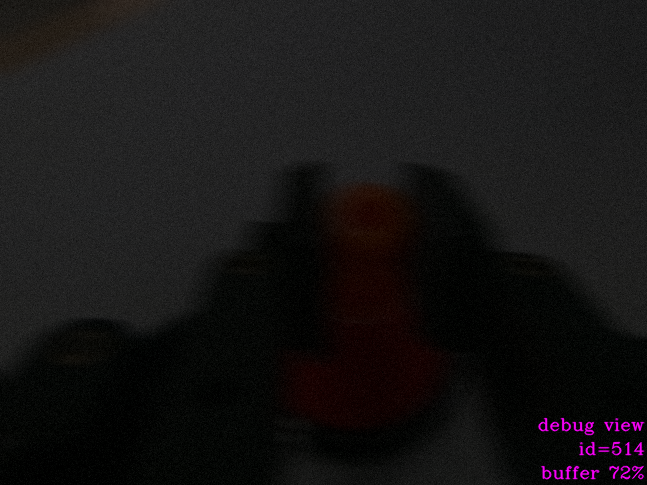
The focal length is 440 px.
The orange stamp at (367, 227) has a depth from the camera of 104 millimetres.
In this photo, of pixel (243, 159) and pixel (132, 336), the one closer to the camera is pixel (132, 336).
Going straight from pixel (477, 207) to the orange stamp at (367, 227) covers 96 millimetres.
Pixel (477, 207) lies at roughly 183 millimetres from the camera.
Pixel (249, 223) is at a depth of 182 millimetres.
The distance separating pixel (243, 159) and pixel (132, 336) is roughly 154 millimetres.
